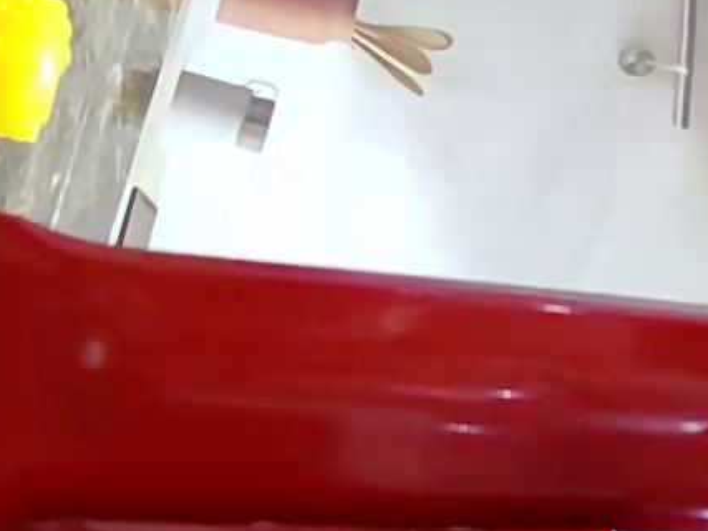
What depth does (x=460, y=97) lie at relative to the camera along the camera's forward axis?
76.6 cm

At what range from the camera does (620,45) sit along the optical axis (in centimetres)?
79.2

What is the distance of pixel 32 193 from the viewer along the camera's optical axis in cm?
46.5

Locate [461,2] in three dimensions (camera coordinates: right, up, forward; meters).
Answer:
(0.096, 0.223, 0.802)

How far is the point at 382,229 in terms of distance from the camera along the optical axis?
718 mm

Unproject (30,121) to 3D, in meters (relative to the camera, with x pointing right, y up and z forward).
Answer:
(-0.095, 0.043, 0.320)

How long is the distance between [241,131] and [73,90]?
0.863ft

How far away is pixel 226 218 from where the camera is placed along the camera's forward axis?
2.360 feet

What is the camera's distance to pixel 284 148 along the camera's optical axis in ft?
2.437

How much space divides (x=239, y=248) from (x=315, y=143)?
104 millimetres

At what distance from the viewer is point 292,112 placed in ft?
2.481

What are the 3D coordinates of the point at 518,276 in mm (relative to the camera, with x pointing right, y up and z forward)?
(128, -7, 703)

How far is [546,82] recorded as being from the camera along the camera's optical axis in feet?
2.541

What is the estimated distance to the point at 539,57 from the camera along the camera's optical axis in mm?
783
